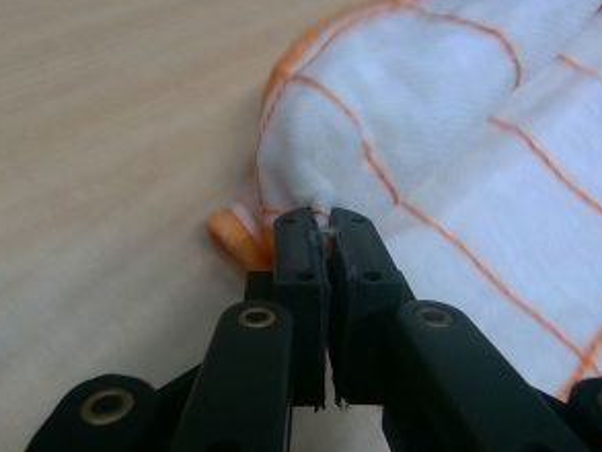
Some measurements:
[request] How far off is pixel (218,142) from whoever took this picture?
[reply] Close to 13.3 cm.
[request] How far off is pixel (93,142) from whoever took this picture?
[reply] Close to 12.7 cm.
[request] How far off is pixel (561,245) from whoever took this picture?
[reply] Close to 13.3 cm.
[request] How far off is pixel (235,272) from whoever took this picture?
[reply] Close to 10.6 cm.
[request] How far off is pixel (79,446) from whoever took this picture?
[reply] Close to 4.9 cm.
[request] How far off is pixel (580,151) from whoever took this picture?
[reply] Close to 15.1 cm.
